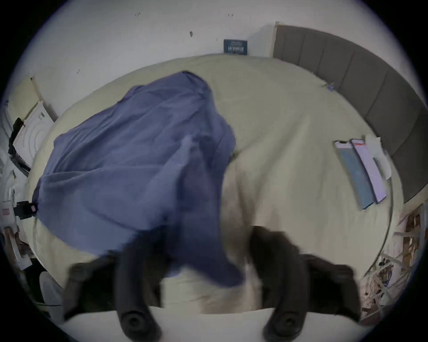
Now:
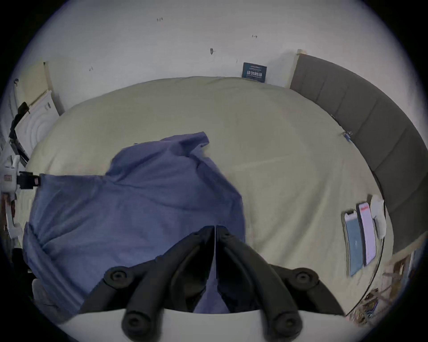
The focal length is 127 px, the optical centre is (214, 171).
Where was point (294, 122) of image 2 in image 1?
[271, 76]
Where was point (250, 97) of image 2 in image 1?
[229, 64]
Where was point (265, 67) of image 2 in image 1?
[245, 42]
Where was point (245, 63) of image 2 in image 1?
[225, 40]
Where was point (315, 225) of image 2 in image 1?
[301, 146]
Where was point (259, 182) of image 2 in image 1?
[232, 112]
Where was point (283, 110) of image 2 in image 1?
[261, 70]
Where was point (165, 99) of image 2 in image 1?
[149, 77]
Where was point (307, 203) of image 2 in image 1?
[288, 127]
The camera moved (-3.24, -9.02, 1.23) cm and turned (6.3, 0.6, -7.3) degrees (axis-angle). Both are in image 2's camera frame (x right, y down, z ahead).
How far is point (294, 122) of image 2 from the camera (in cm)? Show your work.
Same point in image 1: (271, 76)
Lens distortion: too large to triangulate
Estimated depth ≈ 32.1 cm
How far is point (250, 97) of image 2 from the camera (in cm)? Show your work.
Same point in image 1: (229, 64)
Lens distortion: too large to triangulate
Estimated depth ≈ 41.5 cm
